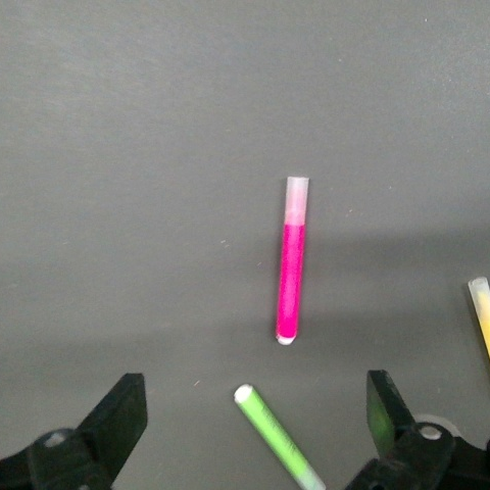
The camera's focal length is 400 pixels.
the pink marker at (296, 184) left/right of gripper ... right
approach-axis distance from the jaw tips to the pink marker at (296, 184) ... 14 cm
